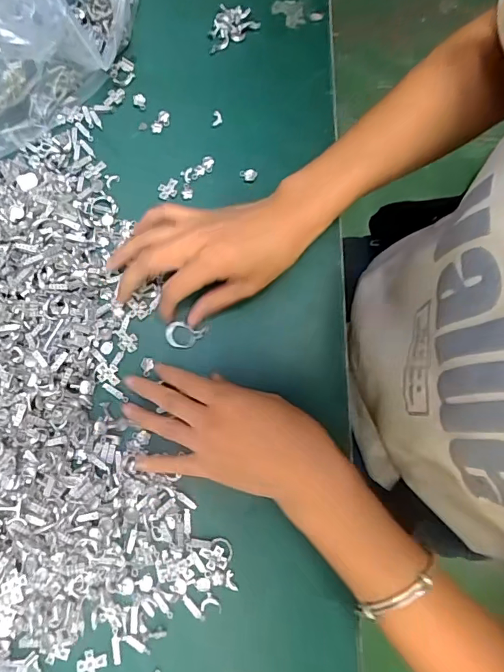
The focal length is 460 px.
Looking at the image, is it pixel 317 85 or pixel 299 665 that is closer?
pixel 299 665

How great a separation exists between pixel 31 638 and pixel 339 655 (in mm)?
218

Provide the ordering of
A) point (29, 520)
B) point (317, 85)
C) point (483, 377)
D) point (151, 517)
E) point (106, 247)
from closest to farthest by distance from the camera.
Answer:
point (483, 377) < point (29, 520) < point (151, 517) < point (106, 247) < point (317, 85)

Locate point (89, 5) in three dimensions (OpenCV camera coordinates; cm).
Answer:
(-15.0, -30.1, 39.8)

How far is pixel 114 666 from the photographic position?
315 millimetres

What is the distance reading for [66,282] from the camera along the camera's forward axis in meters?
0.354

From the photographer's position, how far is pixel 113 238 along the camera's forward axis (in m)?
0.375

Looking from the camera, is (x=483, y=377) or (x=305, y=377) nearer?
(x=483, y=377)

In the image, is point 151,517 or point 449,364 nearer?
point 449,364

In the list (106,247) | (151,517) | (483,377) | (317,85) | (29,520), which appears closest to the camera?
(483,377)

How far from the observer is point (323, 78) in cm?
43.1

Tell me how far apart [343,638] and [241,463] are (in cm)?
15.0

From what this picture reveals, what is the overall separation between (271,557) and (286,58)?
42.9 cm

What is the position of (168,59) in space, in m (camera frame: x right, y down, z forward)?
(-0.082, -0.261, 0.422)

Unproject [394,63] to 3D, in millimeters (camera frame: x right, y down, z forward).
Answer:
(405, -810, 1439)

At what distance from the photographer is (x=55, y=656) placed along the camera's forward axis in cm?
31.1

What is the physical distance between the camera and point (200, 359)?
39.4cm

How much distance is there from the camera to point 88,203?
377mm

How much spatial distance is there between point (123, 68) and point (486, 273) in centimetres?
35.7

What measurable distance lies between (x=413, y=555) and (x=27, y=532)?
25.3 cm

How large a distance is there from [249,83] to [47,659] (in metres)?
0.496

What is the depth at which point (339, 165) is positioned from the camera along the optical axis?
0.348 m

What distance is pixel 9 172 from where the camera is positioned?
367 mm
